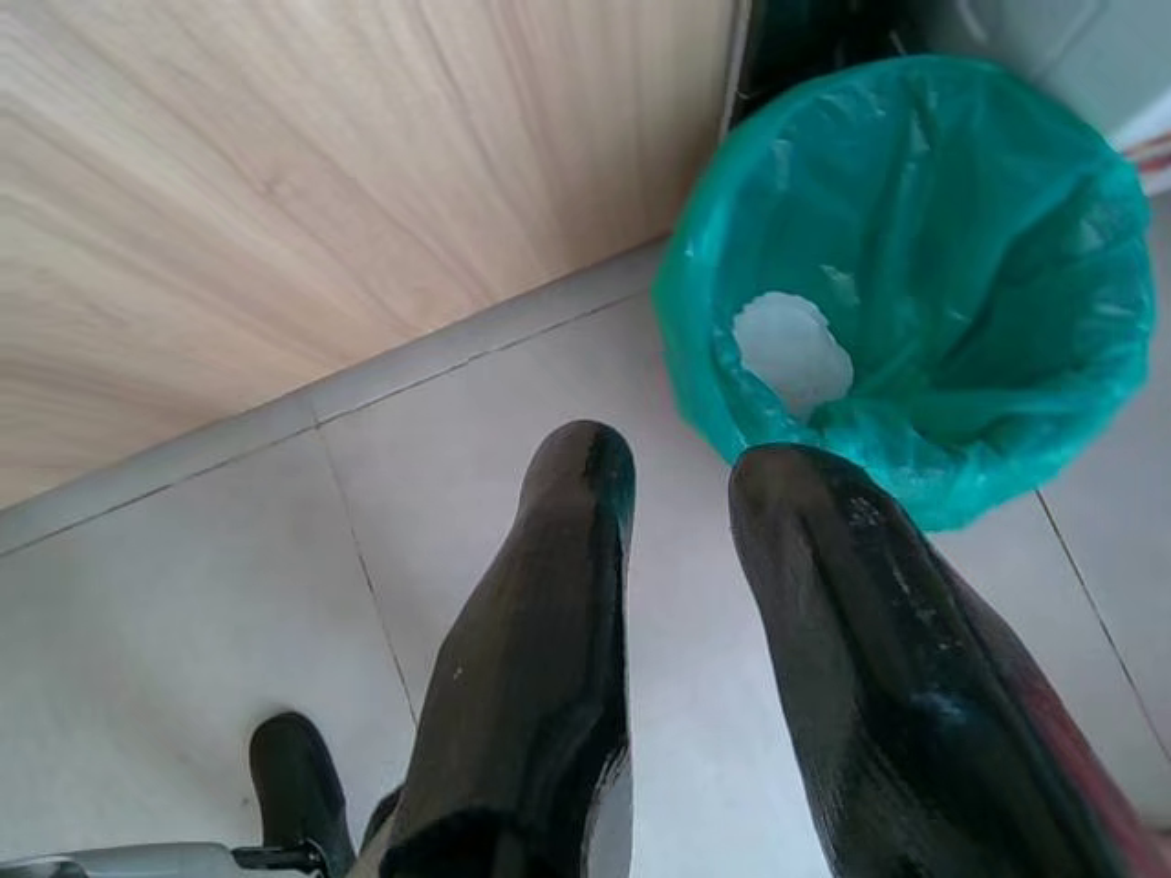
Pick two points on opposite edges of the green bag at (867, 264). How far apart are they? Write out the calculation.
Actual size ≈ 26.9 cm
Edge pixels: (689, 202), (1145, 361)
Size in pixels = √((1145 − 689)² + (361 − 202)²) = 483 px
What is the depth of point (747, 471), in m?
0.095
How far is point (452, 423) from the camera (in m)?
0.672
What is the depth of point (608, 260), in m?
0.675
